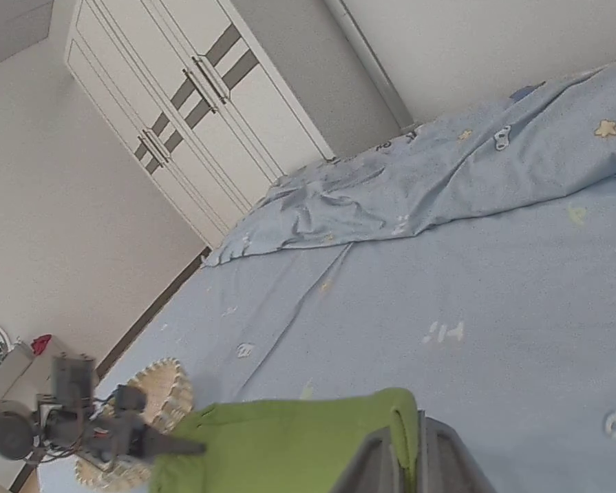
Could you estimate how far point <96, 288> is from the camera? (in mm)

2953 mm

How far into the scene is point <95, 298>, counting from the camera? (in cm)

295 cm

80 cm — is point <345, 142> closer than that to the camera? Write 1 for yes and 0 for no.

0

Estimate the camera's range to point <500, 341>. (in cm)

31 cm

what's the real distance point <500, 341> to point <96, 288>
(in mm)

3328 mm

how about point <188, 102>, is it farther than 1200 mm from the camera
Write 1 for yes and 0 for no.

1

